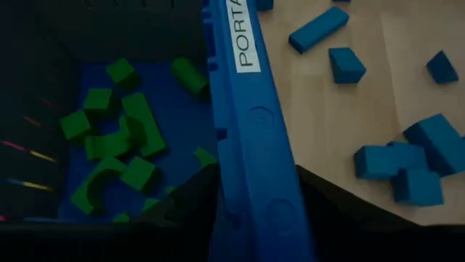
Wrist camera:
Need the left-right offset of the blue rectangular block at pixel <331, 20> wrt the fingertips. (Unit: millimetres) 119 mm to the right
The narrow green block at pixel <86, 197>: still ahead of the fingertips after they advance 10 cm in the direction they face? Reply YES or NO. NO
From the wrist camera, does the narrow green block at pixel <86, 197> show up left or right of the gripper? Left
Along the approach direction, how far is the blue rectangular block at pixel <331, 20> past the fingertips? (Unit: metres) 0.248 m
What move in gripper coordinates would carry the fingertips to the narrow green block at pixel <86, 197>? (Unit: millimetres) 145 mm to the left, 72 mm down, 82 mm forward
